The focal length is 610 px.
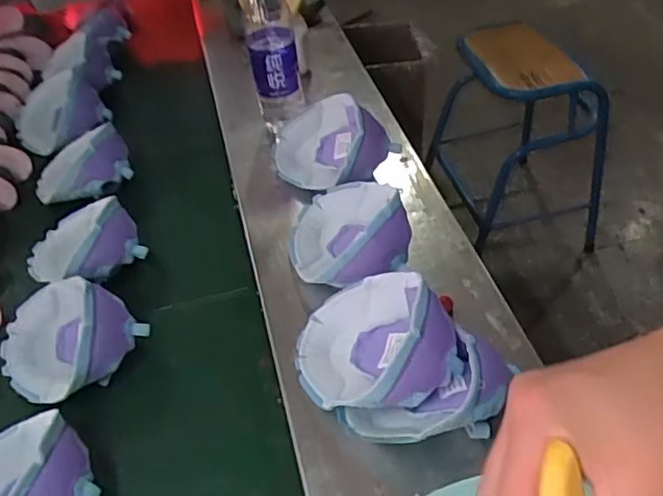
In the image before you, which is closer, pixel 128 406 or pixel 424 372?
pixel 424 372

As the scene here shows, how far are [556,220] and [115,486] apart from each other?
1.274 m

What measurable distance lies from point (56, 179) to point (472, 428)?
60.4 centimetres

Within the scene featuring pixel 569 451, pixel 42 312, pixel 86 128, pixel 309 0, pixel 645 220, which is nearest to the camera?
pixel 569 451

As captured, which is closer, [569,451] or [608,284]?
[569,451]

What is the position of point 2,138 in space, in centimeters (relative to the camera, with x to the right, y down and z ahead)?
(-46.3, -15.5, 85.3)

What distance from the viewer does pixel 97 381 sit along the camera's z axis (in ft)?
1.964

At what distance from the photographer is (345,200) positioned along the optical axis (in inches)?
26.78

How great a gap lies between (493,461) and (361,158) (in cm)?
50.6

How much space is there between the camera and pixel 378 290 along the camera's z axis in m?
0.572

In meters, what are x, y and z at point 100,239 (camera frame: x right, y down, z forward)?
(-0.254, -0.010, 0.667)

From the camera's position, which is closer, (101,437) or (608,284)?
(101,437)

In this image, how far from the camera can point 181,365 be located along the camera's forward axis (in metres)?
0.627

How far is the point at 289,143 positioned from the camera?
0.793m

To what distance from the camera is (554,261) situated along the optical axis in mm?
1567

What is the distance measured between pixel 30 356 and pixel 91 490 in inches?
7.53

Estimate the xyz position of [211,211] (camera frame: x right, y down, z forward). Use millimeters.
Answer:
(-154, -47, 773)

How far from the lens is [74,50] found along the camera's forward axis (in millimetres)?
943

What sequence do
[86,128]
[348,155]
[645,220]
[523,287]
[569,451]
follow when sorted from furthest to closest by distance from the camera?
[645,220], [523,287], [86,128], [348,155], [569,451]

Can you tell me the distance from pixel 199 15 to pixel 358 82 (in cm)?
32.5

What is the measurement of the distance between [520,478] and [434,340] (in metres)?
0.268

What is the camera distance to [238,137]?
2.694 feet

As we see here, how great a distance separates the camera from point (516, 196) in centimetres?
174.6
